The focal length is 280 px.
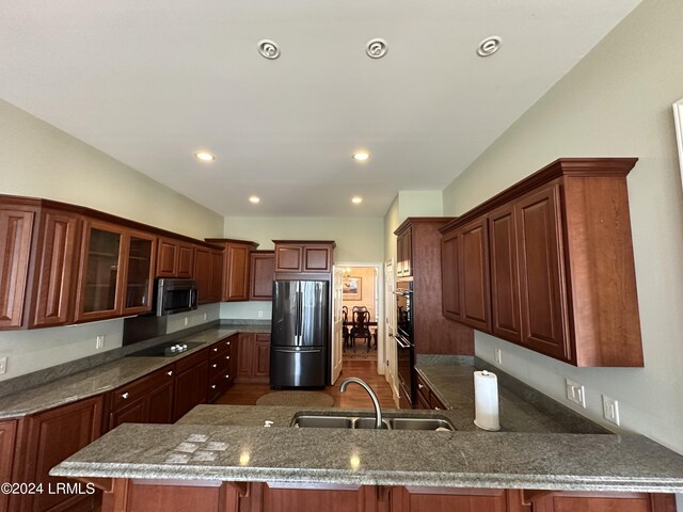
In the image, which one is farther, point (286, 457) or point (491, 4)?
point (491, 4)

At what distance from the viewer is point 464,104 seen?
77.6 inches

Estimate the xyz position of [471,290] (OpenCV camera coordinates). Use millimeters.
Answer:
(1027, 275, 2188)

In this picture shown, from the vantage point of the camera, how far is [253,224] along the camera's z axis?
5.67 m

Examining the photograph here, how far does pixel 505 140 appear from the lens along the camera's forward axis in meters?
2.30

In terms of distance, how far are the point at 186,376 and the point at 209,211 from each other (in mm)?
2915

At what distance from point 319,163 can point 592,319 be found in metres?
2.58

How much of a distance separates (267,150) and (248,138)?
0.87 ft

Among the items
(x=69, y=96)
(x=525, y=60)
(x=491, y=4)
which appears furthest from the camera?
(x=69, y=96)

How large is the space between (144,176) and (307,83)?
2.76 meters

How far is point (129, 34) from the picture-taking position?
1.42 metres

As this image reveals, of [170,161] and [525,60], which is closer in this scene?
[525,60]

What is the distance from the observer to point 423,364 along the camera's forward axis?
115 inches

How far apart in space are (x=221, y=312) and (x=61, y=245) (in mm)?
3609

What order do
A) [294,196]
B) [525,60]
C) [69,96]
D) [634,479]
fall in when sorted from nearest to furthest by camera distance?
[634,479], [525,60], [69,96], [294,196]

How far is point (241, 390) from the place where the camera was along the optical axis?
14.9 ft

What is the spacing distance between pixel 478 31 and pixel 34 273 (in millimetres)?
3135

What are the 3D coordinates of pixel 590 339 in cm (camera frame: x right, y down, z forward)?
(107, 36, 119)

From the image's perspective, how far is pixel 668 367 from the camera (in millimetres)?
1121

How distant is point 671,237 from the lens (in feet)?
3.66

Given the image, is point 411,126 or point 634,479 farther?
point 411,126

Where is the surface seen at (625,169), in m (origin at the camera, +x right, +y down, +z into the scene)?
(1.28, -0.39, 1.24)

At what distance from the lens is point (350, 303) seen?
30.9 ft
